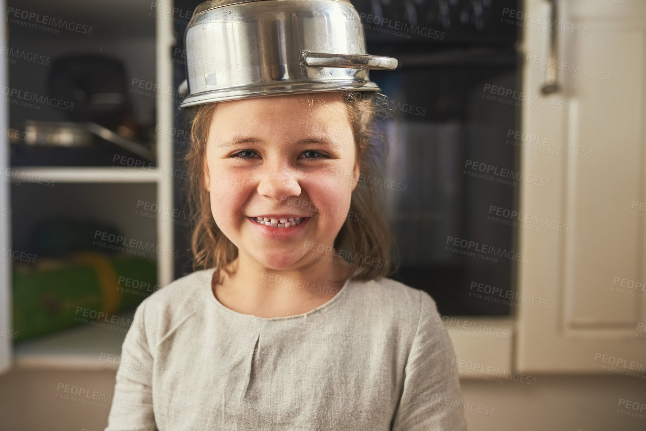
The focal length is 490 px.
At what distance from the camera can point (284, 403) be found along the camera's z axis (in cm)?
51

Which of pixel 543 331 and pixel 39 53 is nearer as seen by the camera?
pixel 543 331

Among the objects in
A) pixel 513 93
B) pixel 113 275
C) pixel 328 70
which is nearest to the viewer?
pixel 328 70

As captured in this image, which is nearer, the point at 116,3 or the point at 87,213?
the point at 116,3

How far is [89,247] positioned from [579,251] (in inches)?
45.6

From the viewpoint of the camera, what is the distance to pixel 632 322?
3.42 feet

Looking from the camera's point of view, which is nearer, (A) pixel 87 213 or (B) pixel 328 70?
(B) pixel 328 70

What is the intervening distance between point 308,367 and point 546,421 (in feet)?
2.79

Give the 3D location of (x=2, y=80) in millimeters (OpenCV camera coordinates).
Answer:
(-639, -270, 978)

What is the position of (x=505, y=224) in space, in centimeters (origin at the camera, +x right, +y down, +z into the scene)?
(38, 2, 102)

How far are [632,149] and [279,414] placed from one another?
3.01ft

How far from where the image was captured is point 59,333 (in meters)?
1.16

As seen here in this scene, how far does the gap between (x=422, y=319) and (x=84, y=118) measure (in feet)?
3.19

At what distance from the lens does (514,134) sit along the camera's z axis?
1.00m

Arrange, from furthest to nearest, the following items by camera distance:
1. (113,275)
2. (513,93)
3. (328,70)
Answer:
(113,275), (513,93), (328,70)

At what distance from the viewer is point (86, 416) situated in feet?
3.77

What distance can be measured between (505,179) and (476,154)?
0.08 m

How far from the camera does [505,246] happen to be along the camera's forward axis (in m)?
1.02

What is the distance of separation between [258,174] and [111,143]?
29.6 inches

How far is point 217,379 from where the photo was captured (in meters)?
0.53

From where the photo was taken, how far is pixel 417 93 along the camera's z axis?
990mm

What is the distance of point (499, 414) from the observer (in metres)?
1.10

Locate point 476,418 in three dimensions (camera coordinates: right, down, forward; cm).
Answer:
(34, 45, 110)
